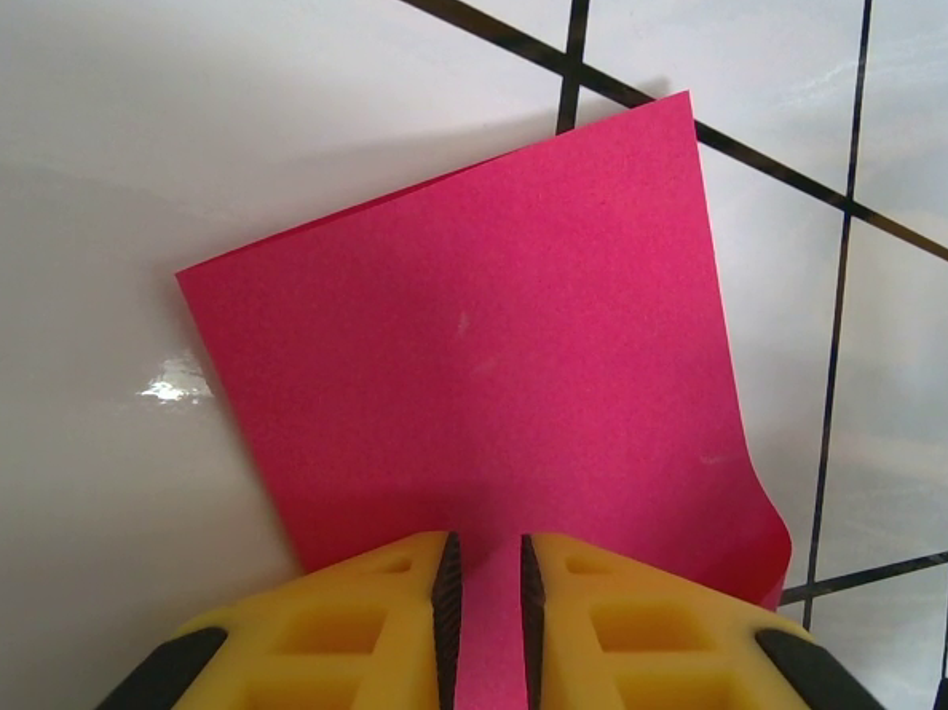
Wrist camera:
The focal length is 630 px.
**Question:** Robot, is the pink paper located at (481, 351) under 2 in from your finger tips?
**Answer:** Yes.

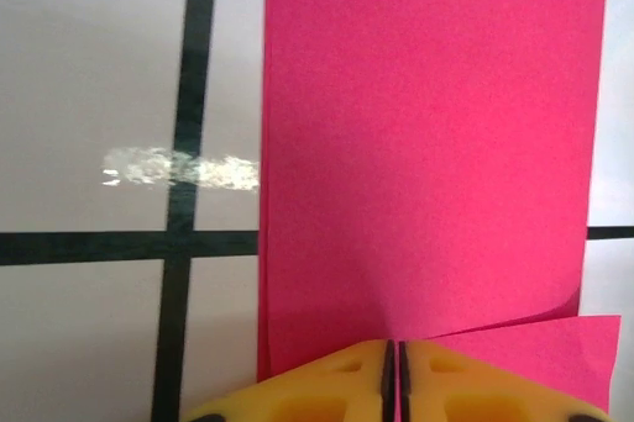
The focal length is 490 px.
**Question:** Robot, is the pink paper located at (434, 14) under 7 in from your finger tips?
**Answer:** Yes.

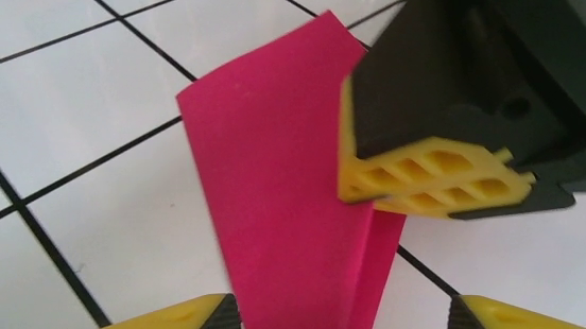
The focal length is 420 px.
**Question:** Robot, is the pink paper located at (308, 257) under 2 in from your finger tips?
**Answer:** No.

